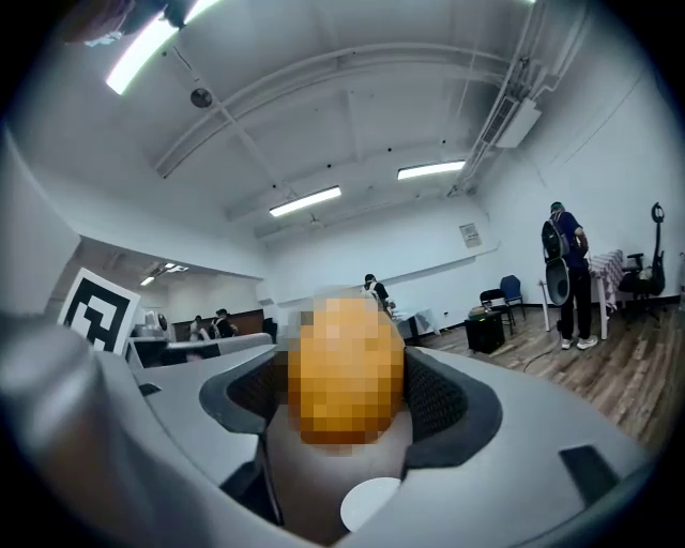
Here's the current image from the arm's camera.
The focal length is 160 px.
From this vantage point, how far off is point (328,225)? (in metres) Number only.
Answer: 4.171
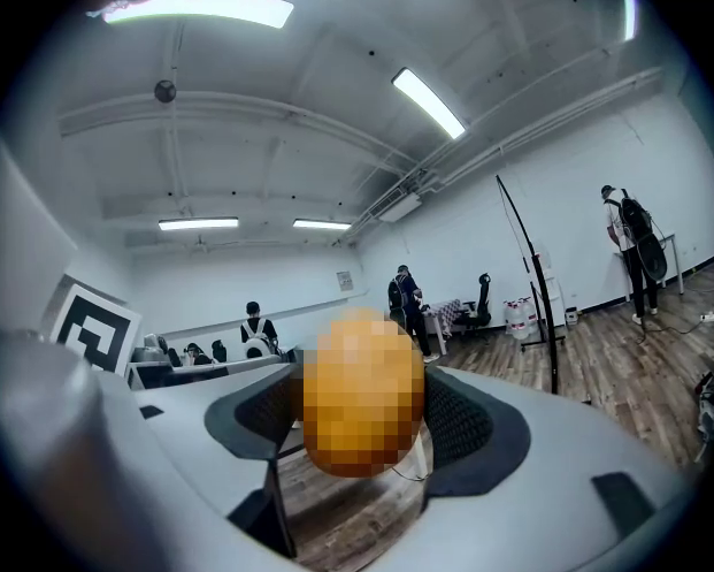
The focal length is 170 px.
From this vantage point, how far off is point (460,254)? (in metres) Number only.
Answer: 3.214
